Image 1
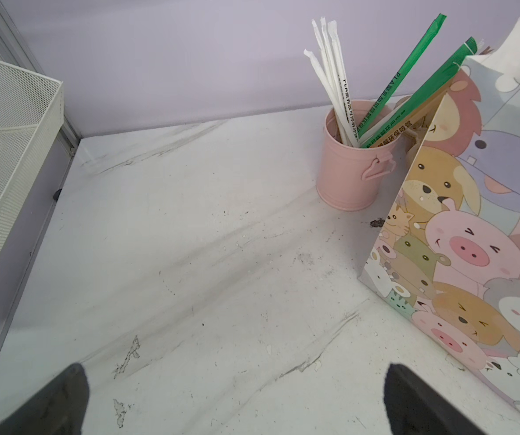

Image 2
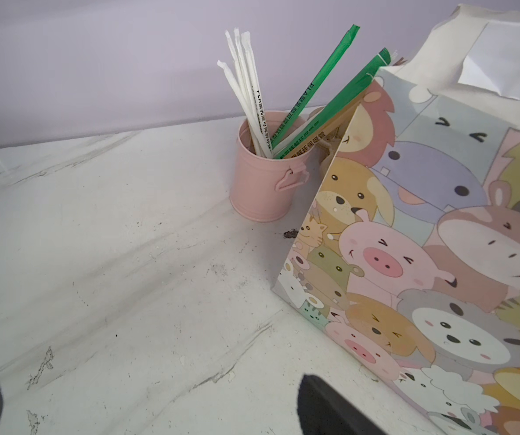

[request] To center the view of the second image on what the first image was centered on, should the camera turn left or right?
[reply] left
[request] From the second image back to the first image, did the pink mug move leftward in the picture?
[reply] no
